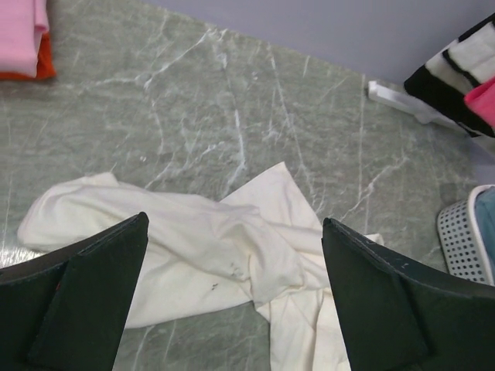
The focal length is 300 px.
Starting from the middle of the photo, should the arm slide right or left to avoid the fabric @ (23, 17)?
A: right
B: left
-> A
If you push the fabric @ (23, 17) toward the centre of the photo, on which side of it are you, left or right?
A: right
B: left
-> B
